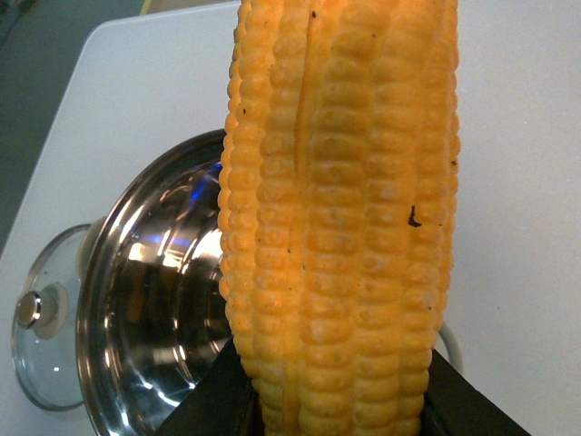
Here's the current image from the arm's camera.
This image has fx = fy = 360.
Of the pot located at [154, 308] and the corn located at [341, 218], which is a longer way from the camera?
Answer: The pot
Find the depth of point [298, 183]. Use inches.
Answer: ~2.5 in
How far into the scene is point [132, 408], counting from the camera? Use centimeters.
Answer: ~26.8 cm
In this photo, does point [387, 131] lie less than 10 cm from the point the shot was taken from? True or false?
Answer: True
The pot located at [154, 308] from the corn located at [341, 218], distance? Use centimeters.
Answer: ~29.8 cm
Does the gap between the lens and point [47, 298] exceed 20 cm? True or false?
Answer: True
